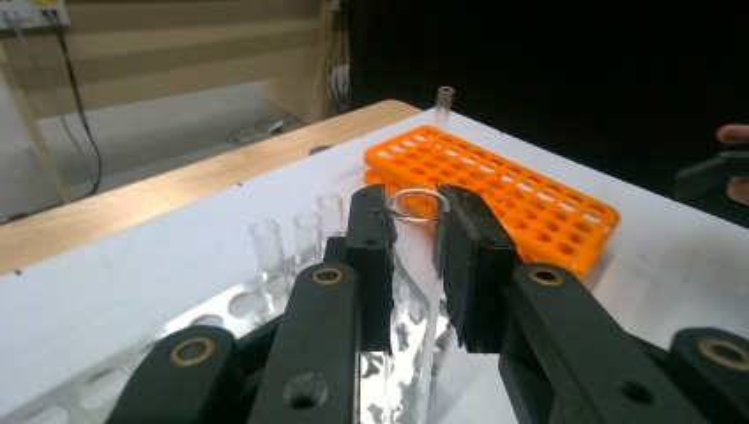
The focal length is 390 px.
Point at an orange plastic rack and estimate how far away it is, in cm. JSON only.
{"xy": [560, 223], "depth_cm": 34.7}
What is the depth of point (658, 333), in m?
0.32
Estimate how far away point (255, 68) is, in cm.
161.7
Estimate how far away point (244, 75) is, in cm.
160.0
